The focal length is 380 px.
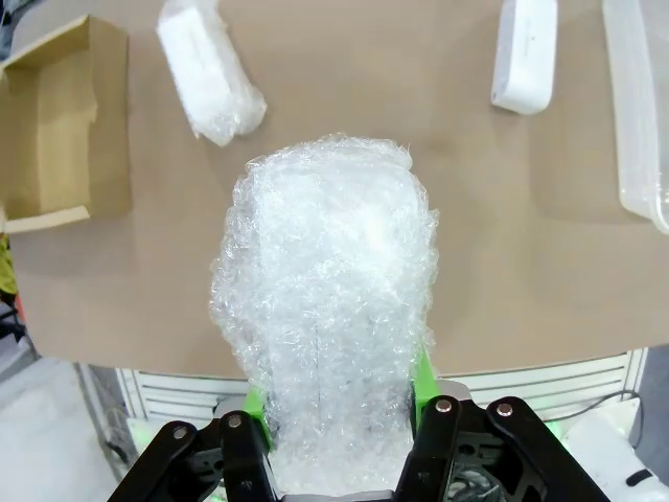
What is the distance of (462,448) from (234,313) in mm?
78

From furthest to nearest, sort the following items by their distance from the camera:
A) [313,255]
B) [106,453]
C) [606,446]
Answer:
[106,453] > [606,446] > [313,255]

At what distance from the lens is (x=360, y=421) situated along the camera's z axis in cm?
11.5

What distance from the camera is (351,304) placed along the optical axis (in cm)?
10.3

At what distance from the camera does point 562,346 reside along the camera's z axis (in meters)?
0.431

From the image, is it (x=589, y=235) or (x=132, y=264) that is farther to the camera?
(x=132, y=264)

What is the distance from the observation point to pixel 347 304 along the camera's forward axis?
0.337ft

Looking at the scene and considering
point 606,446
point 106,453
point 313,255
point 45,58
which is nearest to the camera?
point 313,255

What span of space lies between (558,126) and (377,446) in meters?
0.420

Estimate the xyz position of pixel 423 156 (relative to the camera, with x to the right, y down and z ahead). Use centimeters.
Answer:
(9.4, -11.1, 40.1)

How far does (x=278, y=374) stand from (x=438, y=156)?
35.1 cm

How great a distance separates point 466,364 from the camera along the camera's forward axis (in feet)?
1.460

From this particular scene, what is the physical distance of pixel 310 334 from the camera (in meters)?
0.104

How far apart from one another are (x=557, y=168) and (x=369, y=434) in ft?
1.321

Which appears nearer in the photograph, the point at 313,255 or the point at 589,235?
the point at 313,255

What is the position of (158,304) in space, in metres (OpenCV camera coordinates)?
(-0.237, 0.062, 0.461)

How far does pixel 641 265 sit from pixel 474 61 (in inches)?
13.72

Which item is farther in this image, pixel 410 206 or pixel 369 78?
pixel 369 78

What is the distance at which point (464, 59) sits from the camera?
37.4cm

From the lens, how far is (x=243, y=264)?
0.102 m

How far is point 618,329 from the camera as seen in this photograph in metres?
0.419

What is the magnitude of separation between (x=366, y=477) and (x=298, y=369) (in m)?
0.056

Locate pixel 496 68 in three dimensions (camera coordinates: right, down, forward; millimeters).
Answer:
(176, -211, 362)
